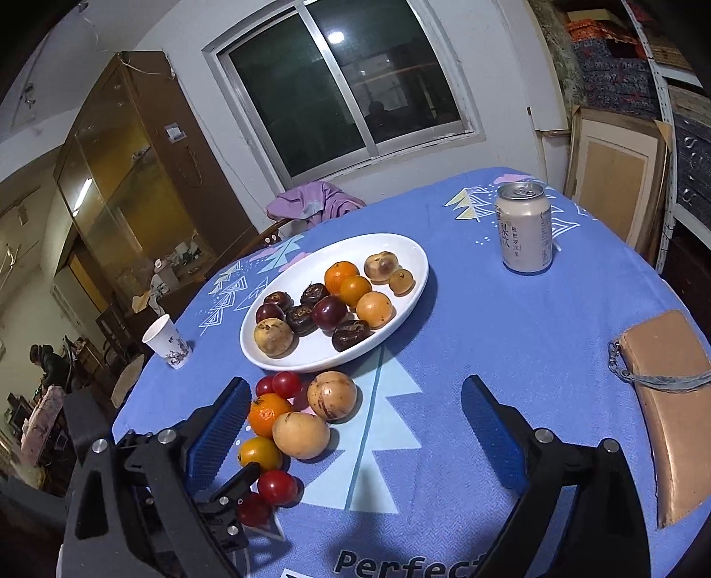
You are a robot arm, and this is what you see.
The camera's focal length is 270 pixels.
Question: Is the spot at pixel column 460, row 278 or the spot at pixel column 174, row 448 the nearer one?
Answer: the spot at pixel column 174, row 448

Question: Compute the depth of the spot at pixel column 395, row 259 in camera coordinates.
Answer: ~13.3 inches

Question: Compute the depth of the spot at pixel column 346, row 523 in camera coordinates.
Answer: ~5.8 inches

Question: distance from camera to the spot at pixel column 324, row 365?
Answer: ~9.5 inches

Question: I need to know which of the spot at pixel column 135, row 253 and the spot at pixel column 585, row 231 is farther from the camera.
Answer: the spot at pixel column 135, row 253

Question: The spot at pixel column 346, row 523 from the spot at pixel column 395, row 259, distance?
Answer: ~11.3 inches

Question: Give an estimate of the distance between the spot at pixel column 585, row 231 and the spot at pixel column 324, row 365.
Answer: ~14.2 inches

